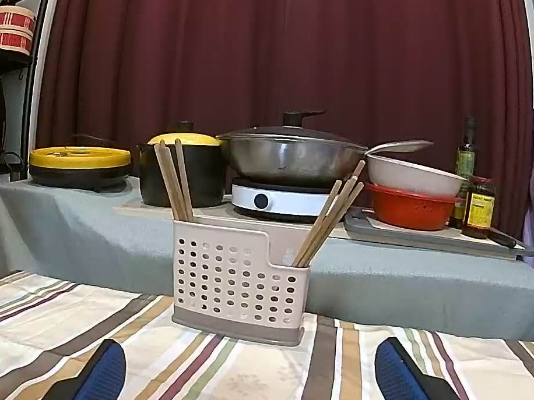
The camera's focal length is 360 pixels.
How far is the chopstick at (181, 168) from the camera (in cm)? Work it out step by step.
Physical span: about 11.0 cm
Edge pixels: (177, 138), (190, 222)
Apparent span = sqrt((190 - 177)^2 + (222 - 138)^2) = 85 px
Depth = focal length * physical span / apparent span = 360 * 11.0 / 85 = 46.6 cm
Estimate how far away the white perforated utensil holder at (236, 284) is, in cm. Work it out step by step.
Physical span: about 18.4 cm
Edge pixels: (173, 272), (307, 287)
Apparent span = sqrt((307 - 173)^2 + (287 - 272)^2) = 135 px
Depth = focal length * physical span / apparent span = 360 * 18.4 / 135 = 49.1 cm
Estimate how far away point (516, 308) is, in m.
0.511
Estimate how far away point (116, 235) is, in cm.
69.4
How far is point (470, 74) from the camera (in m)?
0.873
